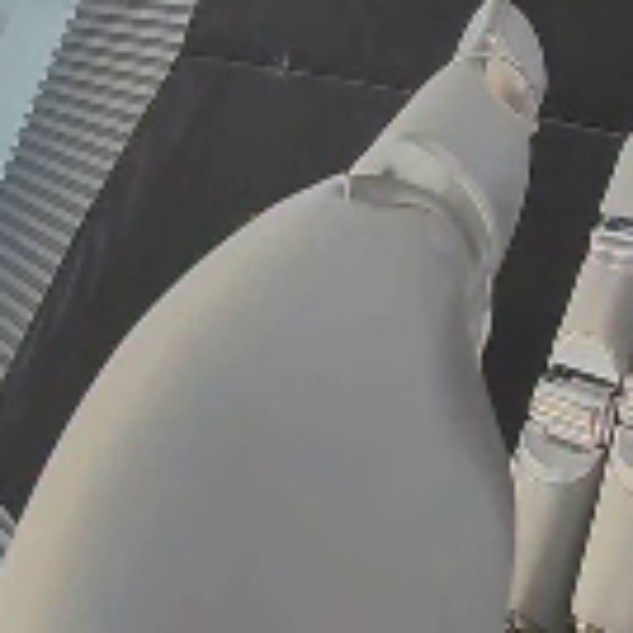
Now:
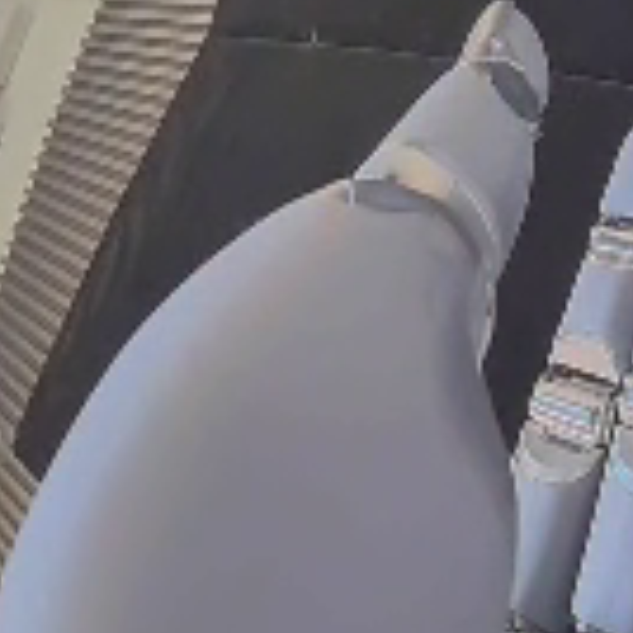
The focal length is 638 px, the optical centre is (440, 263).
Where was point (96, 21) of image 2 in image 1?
[69, 32]
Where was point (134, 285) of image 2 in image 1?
[97, 303]
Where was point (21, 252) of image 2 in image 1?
out of view
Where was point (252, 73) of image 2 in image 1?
[222, 96]
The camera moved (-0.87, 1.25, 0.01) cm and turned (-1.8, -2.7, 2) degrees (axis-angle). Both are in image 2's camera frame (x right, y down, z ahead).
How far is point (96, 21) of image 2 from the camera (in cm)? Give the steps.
In image 1: (69, 32)
Lens distortion: too large to triangulate
Estimated depth ≈ 137.5 cm
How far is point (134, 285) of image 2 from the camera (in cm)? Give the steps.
In image 1: (97, 303)
Lens distortion: too large to triangulate
Estimated depth ≈ 105.3 cm
